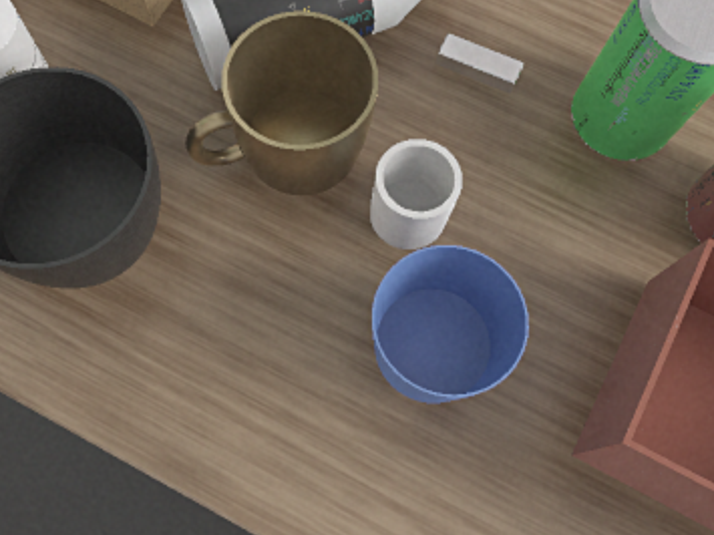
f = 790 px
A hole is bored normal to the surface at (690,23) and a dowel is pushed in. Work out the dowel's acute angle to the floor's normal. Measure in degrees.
0 deg.
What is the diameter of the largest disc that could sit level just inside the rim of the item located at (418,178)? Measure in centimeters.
4.1 cm.
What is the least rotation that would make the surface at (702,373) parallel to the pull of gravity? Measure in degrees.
90 deg.
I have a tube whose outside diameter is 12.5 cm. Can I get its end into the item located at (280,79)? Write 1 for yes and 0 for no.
0
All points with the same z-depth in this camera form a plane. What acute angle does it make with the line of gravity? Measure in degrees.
72 deg.
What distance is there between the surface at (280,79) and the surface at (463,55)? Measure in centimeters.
12.2 cm.
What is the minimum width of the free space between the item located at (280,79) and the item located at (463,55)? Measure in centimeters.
6.7 cm.
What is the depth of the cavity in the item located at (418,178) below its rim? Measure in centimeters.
4.8 cm.
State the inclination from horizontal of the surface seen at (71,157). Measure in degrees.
0 deg.
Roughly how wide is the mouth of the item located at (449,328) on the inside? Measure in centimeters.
7.9 cm.
